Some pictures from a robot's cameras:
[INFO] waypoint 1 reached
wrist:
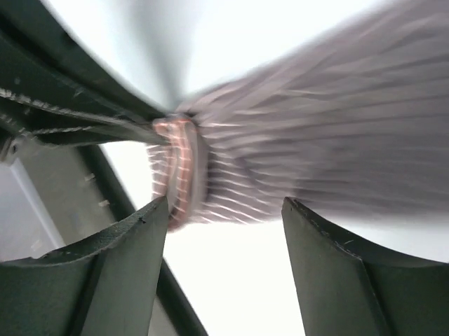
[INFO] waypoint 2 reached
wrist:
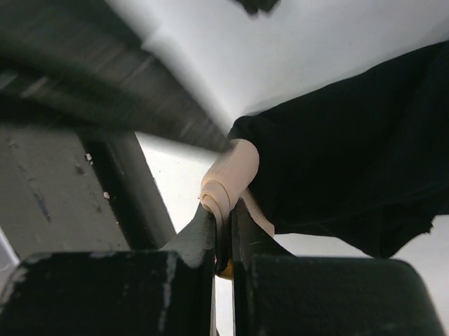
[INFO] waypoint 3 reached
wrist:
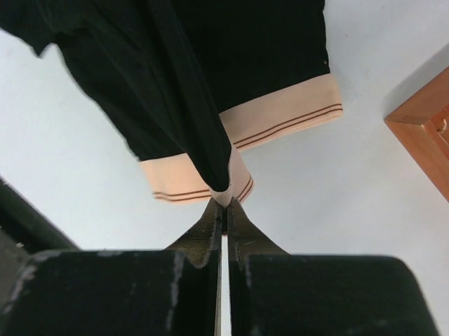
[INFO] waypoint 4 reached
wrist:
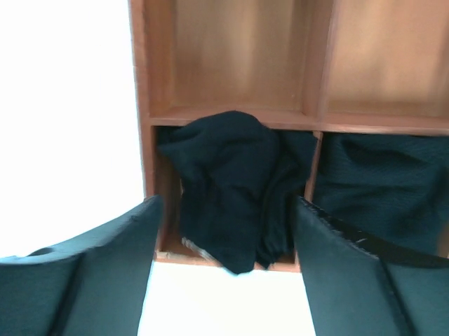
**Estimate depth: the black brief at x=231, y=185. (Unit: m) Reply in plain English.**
Seen from the camera, the black brief at x=231, y=185 lies at a depth of 0.145 metres.

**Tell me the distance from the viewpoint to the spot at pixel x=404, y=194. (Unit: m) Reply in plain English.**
The estimated depth of the spot at pixel x=404, y=194 from the camera is 0.147 metres.

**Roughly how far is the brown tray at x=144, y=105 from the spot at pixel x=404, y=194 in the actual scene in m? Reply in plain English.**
Straight-line distance, the brown tray at x=144, y=105 to the spot at pixel x=404, y=194: 0.145 metres.

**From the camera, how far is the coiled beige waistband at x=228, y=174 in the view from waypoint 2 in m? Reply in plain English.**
The camera sees the coiled beige waistband at x=228, y=174 in the view from waypoint 2 at a depth of 0.136 metres.

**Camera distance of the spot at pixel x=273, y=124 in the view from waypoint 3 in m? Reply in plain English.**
The distance between the lens and the spot at pixel x=273, y=124 in the view from waypoint 3 is 0.232 metres.

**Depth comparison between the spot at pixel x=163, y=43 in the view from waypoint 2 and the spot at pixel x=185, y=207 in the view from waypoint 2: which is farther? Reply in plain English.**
As for the spot at pixel x=163, y=43 in the view from waypoint 2 and the spot at pixel x=185, y=207 in the view from waypoint 2, the farther away is the spot at pixel x=185, y=207 in the view from waypoint 2.

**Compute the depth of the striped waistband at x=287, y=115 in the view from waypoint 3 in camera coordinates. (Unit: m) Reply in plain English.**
The striped waistband at x=287, y=115 in the view from waypoint 3 is at a depth of 0.230 metres.

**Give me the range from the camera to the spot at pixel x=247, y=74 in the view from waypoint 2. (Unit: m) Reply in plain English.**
The camera sees the spot at pixel x=247, y=74 in the view from waypoint 2 at a depth of 0.158 metres.

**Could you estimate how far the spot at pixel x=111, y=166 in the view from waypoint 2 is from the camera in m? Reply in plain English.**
Relative to the camera, the spot at pixel x=111, y=166 in the view from waypoint 2 sits at a depth of 0.202 metres.

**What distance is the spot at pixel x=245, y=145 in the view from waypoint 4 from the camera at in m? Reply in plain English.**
The spot at pixel x=245, y=145 in the view from waypoint 4 lies at roughly 0.142 metres from the camera.

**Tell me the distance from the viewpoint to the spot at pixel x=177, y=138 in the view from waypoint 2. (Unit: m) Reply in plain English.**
From the lens, the spot at pixel x=177, y=138 in the view from waypoint 2 is about 0.084 metres away.

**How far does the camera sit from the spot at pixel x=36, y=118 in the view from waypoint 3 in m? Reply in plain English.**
Along the camera's viewing axis, the spot at pixel x=36, y=118 in the view from waypoint 3 is 0.247 metres out.

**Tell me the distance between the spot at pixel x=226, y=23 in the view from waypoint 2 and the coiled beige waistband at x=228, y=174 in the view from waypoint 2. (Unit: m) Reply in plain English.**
The straight-line distance between the spot at pixel x=226, y=23 in the view from waypoint 2 and the coiled beige waistband at x=228, y=174 in the view from waypoint 2 is 0.085 metres.

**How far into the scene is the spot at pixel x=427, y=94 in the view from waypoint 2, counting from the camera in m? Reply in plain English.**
The spot at pixel x=427, y=94 in the view from waypoint 2 lies at roughly 0.132 metres from the camera.

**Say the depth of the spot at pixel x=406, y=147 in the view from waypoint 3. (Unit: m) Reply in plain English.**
From where the picture was taken, the spot at pixel x=406, y=147 in the view from waypoint 3 is about 0.235 metres away.

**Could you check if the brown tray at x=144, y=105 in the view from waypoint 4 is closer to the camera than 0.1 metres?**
No.

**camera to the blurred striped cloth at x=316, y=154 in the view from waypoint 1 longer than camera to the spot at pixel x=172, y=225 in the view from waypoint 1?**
No.

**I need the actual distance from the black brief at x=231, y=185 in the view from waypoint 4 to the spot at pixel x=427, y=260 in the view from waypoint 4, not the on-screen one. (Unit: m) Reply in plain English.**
A string stretched from the black brief at x=231, y=185 in the view from waypoint 4 to the spot at pixel x=427, y=260 in the view from waypoint 4 would measure 0.095 metres.

